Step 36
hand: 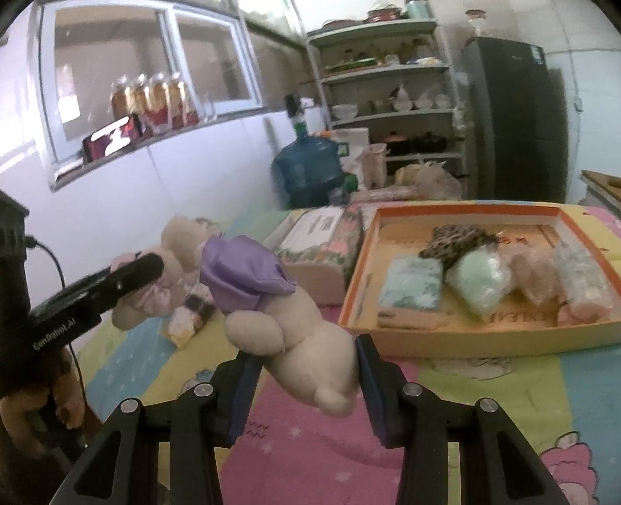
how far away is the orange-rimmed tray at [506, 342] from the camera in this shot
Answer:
13.8 cm
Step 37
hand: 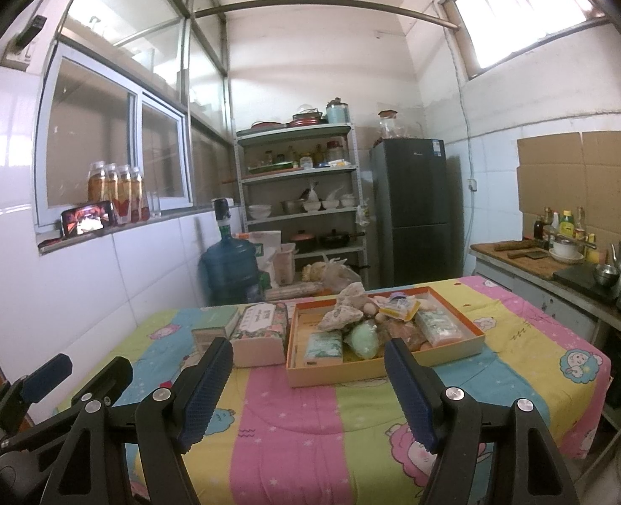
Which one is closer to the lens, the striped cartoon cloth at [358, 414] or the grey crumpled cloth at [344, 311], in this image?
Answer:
the striped cartoon cloth
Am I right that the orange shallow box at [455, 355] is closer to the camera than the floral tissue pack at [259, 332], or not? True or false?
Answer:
true
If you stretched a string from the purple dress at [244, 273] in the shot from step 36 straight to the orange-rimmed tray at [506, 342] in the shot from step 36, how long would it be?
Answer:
17.9 cm
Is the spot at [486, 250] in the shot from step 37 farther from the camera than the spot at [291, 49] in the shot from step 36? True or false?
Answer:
false
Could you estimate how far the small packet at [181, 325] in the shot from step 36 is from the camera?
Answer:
25.1 cm
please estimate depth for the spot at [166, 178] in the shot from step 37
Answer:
109.1 cm
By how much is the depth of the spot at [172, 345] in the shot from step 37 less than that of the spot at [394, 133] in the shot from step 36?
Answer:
139.1 cm
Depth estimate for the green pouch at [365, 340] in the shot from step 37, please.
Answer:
36.2 cm
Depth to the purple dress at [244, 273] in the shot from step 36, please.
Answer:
9.6 cm
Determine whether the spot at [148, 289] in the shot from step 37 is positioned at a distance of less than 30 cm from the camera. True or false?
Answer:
false
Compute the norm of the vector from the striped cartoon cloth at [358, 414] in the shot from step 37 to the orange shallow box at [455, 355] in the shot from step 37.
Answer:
16.9 cm
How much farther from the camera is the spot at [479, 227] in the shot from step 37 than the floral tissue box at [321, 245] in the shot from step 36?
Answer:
156.6 cm
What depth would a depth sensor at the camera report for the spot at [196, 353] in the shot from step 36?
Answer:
24.4 cm
